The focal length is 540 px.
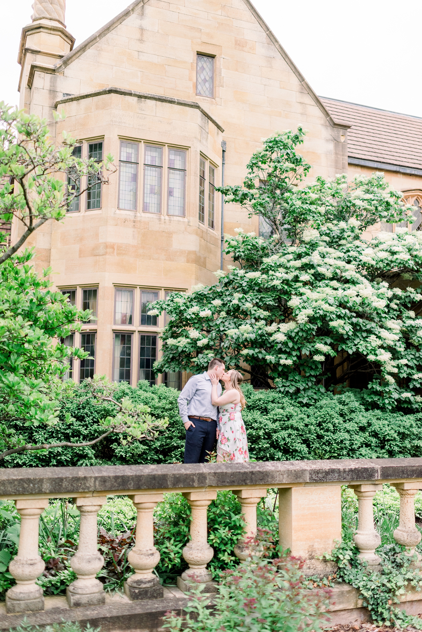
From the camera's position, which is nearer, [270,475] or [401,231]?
[270,475]

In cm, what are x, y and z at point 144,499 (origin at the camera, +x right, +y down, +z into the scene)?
(-38, 105, 311)

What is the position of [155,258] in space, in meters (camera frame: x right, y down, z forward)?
(-1.13, -1.16, 11.02)

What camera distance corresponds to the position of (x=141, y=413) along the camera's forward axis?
414 cm

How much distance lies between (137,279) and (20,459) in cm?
425

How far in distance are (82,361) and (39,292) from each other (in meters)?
7.84

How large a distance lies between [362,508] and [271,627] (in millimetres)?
1271

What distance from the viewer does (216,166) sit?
492 inches

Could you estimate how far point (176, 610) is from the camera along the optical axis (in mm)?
2982

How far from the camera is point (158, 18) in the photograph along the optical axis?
12.9 m

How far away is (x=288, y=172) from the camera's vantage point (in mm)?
11578

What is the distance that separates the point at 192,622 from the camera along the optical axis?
103 inches

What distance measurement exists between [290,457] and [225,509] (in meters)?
5.66

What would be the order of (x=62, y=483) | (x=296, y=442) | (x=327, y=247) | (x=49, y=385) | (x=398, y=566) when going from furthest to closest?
(x=327, y=247)
(x=296, y=442)
(x=49, y=385)
(x=398, y=566)
(x=62, y=483)

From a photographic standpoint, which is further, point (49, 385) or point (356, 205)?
point (356, 205)

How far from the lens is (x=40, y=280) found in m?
3.78

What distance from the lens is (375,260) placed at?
34.3ft

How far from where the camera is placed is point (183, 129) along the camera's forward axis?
11406mm

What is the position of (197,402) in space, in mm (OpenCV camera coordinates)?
(-173, 1143, 7191)

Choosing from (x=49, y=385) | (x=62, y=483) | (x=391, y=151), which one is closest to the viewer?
(x=62, y=483)

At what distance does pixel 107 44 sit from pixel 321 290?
25.2ft

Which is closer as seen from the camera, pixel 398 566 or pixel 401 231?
pixel 398 566

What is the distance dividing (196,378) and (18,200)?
4.55 m
